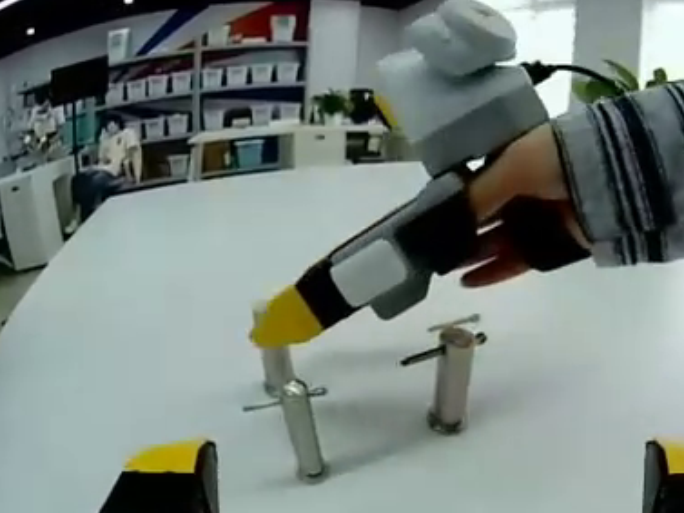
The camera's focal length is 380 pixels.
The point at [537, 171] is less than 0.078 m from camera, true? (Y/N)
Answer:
N
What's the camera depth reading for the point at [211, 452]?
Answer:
It's roughly 0.10 m from the lens.
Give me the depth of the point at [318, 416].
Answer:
The camera is 0.23 m from the point at [318, 416].
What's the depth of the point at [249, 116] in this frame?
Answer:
4.52 m, roughly.
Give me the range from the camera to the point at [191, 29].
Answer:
It's about 4.34 m away.
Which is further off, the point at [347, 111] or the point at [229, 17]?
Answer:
Looks like the point at [229, 17].
